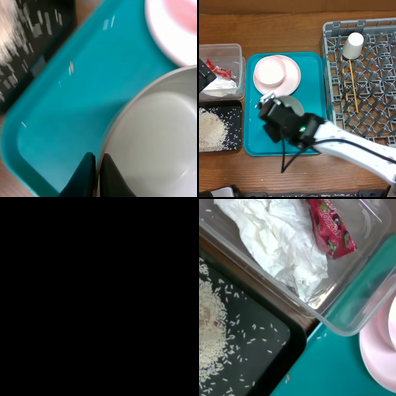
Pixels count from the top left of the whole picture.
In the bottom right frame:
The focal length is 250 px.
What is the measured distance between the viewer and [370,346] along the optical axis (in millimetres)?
369

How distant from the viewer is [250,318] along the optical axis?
32.7 centimetres

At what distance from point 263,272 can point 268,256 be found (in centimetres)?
2.2

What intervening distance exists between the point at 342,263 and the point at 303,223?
0.079m

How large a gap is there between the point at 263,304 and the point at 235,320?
1.68 inches

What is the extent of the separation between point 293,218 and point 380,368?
9.76 inches

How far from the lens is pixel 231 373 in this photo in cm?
32.5

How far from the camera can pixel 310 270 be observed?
31.1cm

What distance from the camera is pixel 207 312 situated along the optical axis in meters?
0.309

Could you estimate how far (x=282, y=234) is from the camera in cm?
30.0

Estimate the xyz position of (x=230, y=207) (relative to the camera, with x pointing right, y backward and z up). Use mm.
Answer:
(-74, -276, 98)

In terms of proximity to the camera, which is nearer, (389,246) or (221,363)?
(221,363)

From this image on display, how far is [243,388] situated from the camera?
1.085 ft

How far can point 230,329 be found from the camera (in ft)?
1.051

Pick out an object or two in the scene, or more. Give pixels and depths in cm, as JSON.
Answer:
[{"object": "red wrapper", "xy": [325, 215], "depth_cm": 28.8}, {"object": "napkin", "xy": [266, 222], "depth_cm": 29.4}]

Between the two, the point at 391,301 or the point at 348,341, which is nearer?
the point at 391,301

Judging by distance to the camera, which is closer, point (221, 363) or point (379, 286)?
point (379, 286)

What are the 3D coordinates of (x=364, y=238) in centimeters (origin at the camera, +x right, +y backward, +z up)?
(9.2, -35.5, 8.1)
